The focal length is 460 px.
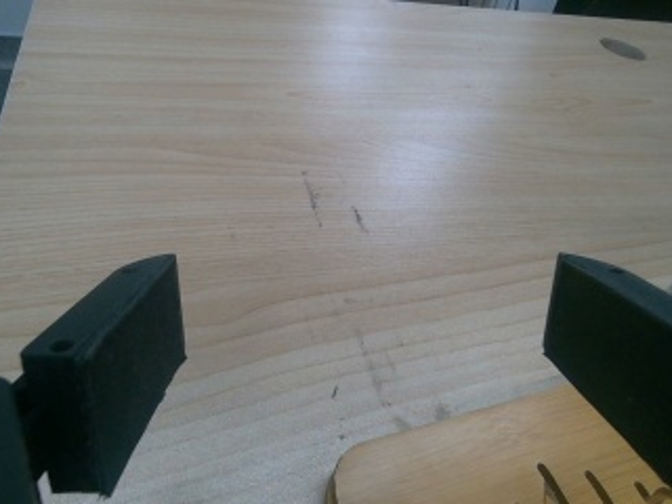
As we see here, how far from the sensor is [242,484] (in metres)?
0.139

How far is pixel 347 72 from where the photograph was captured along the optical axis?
0.335 m

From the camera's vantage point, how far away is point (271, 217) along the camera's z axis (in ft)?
0.719

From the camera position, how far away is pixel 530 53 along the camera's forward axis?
0.431 meters

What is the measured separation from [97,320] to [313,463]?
0.104 metres

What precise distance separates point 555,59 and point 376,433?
1.355 ft

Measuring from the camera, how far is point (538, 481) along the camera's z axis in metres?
0.145

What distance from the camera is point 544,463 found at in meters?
0.149

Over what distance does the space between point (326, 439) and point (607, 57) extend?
0.486m

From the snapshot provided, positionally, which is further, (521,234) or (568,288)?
(521,234)

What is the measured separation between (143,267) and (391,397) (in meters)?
0.114

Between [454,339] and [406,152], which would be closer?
[454,339]

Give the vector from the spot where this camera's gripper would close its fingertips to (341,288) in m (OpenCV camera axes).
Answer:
(-0.003, 0.009, 0.084)

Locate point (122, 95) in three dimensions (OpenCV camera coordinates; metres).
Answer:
(-0.126, -0.093, 0.263)

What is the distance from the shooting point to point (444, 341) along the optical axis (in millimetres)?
190

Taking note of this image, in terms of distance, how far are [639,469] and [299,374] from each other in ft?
0.391

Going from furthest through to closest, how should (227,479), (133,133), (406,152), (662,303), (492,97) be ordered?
1. (492,97)
2. (406,152)
3. (133,133)
4. (227,479)
5. (662,303)

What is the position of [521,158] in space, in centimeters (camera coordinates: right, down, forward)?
(12.0, -6.1, 29.9)

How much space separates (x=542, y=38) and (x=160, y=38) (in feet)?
1.212

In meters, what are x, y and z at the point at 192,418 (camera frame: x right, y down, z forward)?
(-0.048, 0.055, 0.149)

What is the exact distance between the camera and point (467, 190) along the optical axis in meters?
0.265

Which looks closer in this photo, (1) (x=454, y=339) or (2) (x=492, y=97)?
(1) (x=454, y=339)

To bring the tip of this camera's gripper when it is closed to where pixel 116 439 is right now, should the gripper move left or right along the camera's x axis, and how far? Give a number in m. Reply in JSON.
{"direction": "left", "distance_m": 0.038}

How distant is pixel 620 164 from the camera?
1.044ft

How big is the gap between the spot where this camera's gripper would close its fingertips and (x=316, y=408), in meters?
0.067

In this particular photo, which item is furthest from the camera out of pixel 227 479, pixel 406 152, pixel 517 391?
pixel 406 152

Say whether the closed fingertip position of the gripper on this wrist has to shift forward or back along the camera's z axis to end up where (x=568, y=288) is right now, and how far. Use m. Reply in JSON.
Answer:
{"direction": "back", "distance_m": 0.022}
